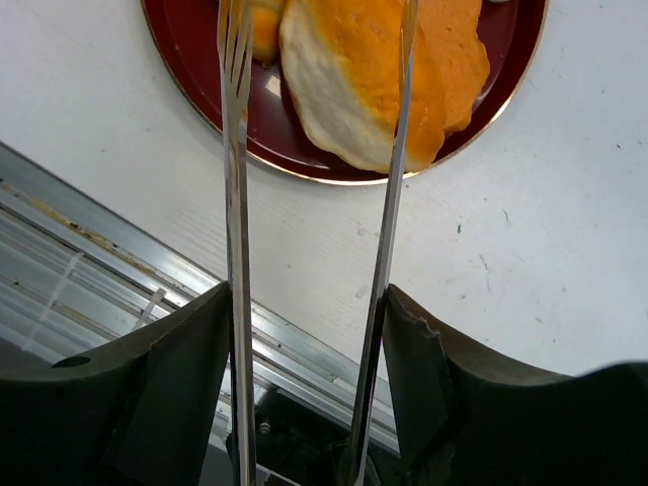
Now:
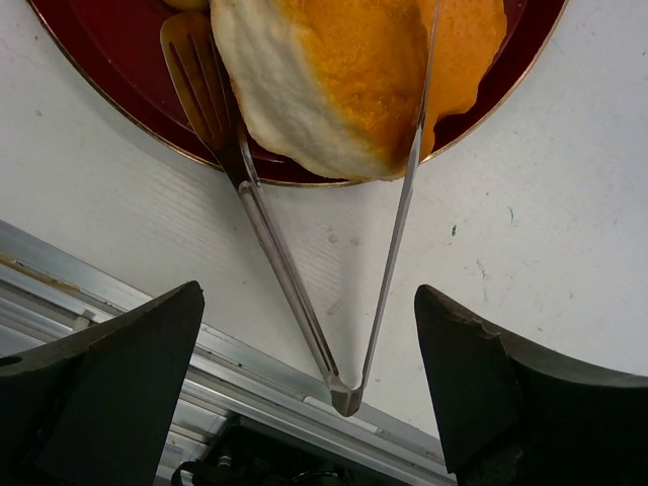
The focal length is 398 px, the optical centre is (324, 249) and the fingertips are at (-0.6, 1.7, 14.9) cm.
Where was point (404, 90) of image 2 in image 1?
[414, 93]
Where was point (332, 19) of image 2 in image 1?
[361, 50]
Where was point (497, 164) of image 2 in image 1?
[492, 175]
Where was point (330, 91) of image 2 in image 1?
[360, 96]
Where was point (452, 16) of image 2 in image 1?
[450, 59]
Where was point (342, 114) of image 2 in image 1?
[370, 112]
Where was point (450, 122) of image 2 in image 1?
[451, 138]
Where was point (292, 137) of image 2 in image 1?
[336, 135]
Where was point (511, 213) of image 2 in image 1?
[506, 215]
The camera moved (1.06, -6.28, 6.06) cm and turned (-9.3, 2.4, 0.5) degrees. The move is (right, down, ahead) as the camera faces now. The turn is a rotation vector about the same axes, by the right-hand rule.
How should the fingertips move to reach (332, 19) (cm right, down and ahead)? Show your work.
Match in image 1: (361, 50)
Lens distortion: small
Without the rotation = (361, 50) rotated by (9.3, -2.4, -0.5) degrees = (345, -38)
Shift in y = -38 - 19 = -57 px
Pixels from centre = -38 - 249 = -287 px
Depth = (focal length * move down - pixels from centre * move ahead) / shift = (398 * (-6.28) - (-287) * 6.06) / (-57) = (-2499.44 - (-1739.22)) / (-57) = -760.22 / (-57) = 13.3 cm
Right of the camera = (x - centre x) * depth / focal length = (332 - 324) * 13.3 / 398 = 0.3 cm
Down from the camera = (y - centre y) * depth / focal length = (19 - 249) * 13.3 / 398 = -7.7 cm
From the fingertips = (right, down, depth) - fingertips = (0.3, -7.7, 13.3) - (-0.6, 1.7, 14.9) = (0.9, -9.4, -1.6) cm
Between the fingers? no
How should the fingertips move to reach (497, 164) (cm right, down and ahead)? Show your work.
Match in image 1: (492, 175)
Lens distortion: small
Without the rotation = (492, 175) rotated by (9.3, -2.4, -0.5) degrees = (479, 106)
Shift in y = 106 - 164 = -58 px
Pixels from centre = 106 - 249 = -143 px
Depth = (focal length * move down - pixels from centre * move ahead) / shift = (398 * (-6.28) - (-143) * 6.06) / (-58) = (-2499.44 - (-866.58)) / (-58) = -1632.86 / (-58) = 28.2 cm
Right of the camera = (x - centre x) * depth / focal length = (497 - 324) * 28.2 / 398 = 12.3 cm
Down from the camera = (y - centre y) * depth / focal length = (164 - 249) * 28.2 / 398 = -6.0 cm
From the fingertips = (right, down, depth) - fingertips = (12.3, -6.0, 28.2) - (-0.6, 1.7, 14.9) = (12.9, -7.7, 13.3) cm
Between the fingers? no
